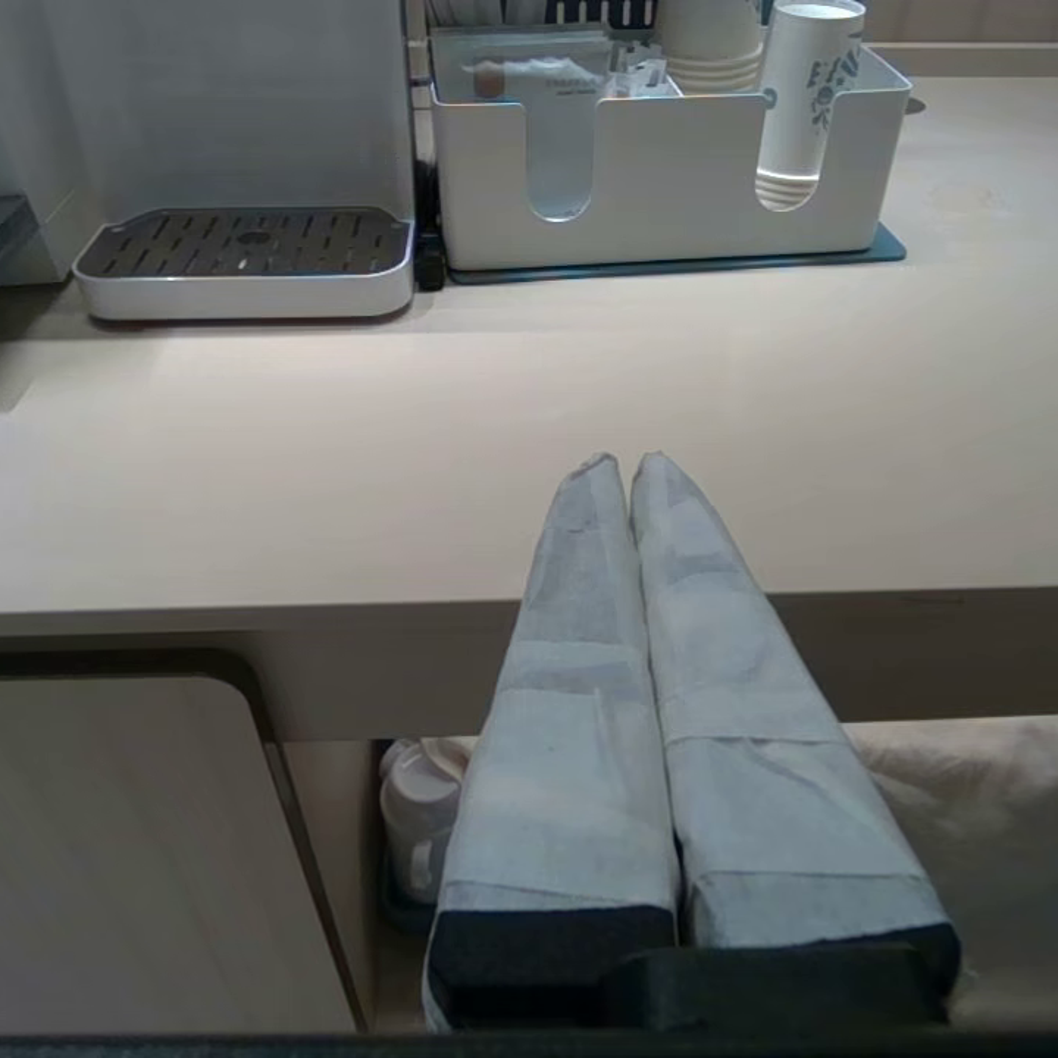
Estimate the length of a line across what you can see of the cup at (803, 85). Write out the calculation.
True size ≈ 4.7 cm
Edge pixels: (760, 80), (841, 91)
Apparent size = √((841 − 760)² + (91 − 80)²) = 82 px
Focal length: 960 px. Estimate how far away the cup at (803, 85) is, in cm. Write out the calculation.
Distance from the camera = focal length × true size / apparent size = 960 × 4.7 / 82 = 55.0 cm
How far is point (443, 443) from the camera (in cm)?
46.7
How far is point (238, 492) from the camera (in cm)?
43.7
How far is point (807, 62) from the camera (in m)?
0.55
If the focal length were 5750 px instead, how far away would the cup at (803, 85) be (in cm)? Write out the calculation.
Distance from the camera = focal length × true size / apparent size = 5750 × 4.7 / 82 = 329.6 cm
